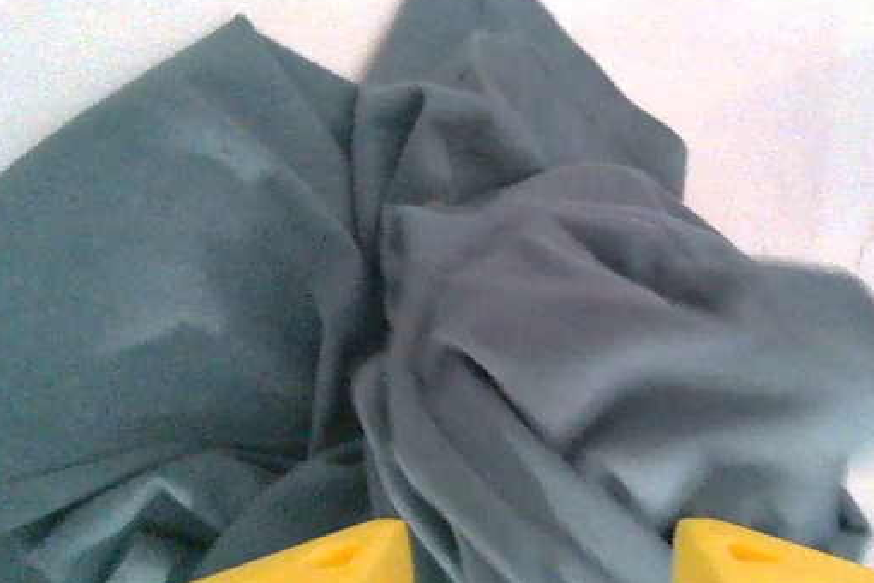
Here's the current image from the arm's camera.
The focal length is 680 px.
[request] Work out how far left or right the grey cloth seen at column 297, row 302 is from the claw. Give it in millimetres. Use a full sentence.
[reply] Compared with the fingertips, the grey cloth seen at column 297, row 302 sits off to the side by 71 mm left.
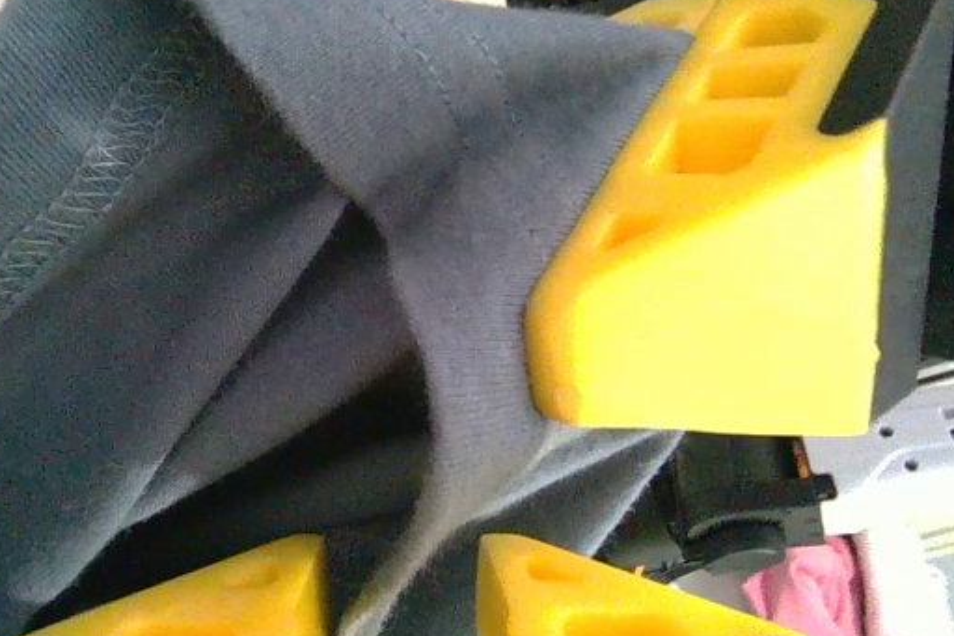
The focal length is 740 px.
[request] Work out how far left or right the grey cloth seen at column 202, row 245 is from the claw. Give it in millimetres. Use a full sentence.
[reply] Compared with the fingertips, the grey cloth seen at column 202, row 245 sits off to the side by 26 mm left.
